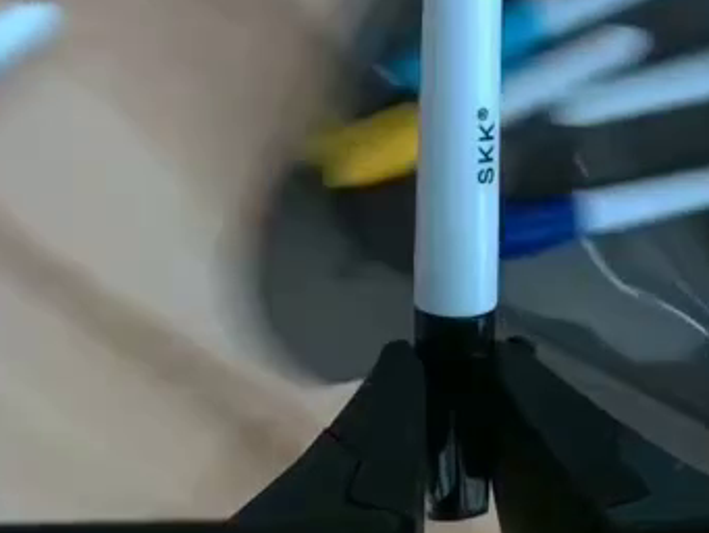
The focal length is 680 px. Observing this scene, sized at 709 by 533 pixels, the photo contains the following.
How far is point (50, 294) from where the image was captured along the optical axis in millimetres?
213

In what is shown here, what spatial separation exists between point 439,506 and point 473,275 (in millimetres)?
32

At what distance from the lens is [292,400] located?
0.219m

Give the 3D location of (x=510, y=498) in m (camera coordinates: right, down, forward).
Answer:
(0.021, 0.031, 0.091)

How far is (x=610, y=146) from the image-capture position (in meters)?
0.196

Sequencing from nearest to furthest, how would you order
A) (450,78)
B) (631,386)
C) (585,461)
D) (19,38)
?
(585,461) → (450,78) → (19,38) → (631,386)

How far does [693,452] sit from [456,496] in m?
0.157

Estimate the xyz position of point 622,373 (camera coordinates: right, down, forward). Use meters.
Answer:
(0.086, 0.034, 0.212)

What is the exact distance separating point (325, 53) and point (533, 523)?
0.147 m

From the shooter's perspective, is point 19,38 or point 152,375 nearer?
point 19,38

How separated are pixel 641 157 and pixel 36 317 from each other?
19.0cm

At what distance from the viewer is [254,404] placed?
0.220m

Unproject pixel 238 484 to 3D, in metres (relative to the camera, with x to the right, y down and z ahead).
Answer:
(-0.038, 0.072, 0.227)

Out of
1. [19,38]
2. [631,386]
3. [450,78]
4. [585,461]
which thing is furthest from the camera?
[631,386]

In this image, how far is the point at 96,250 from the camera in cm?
20.9

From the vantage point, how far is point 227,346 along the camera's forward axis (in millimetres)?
216

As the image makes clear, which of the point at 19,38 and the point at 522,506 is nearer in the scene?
the point at 522,506

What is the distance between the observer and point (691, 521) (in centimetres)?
5.1

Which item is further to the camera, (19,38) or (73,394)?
(73,394)

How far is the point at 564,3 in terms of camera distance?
0.177 m

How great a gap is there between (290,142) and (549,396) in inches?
5.25

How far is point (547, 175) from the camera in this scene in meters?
0.198

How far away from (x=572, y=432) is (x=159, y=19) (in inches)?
6.55
